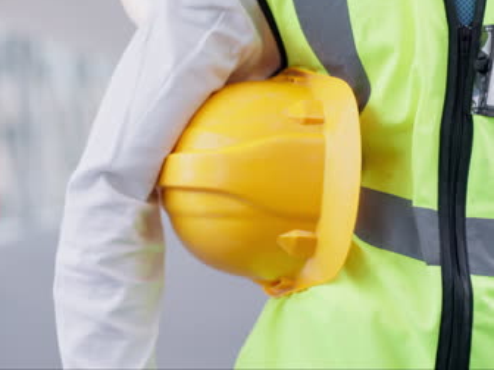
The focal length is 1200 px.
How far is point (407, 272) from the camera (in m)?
1.19
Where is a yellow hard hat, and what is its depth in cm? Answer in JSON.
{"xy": [268, 181], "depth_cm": 124.2}
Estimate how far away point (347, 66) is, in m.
1.24
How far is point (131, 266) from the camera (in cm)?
134.6
